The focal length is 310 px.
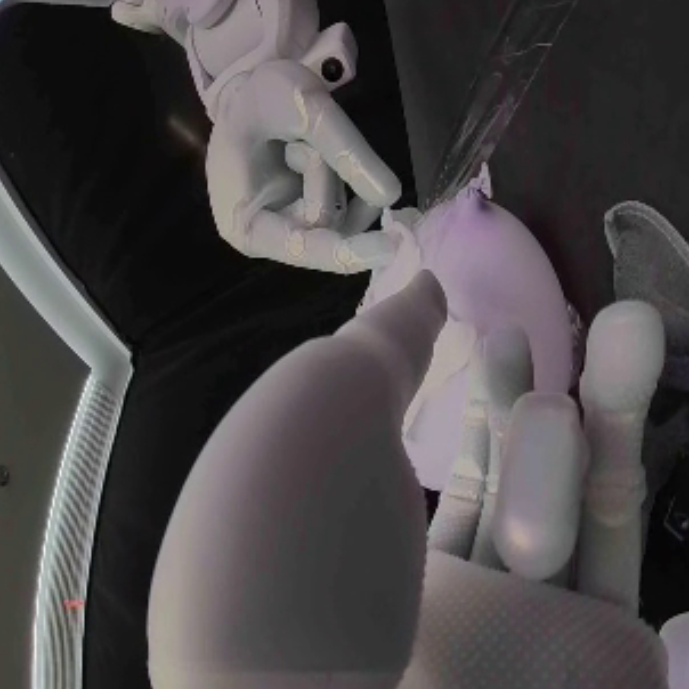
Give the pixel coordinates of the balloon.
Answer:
[496,277]

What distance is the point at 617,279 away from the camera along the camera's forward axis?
0.367 ft

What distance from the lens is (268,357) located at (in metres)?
1.13

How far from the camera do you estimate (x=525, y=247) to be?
15.0 centimetres

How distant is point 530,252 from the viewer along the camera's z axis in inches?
5.91

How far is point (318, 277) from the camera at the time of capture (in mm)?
1143

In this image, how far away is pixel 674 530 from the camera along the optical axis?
6.2cm

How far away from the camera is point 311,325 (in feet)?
3.60
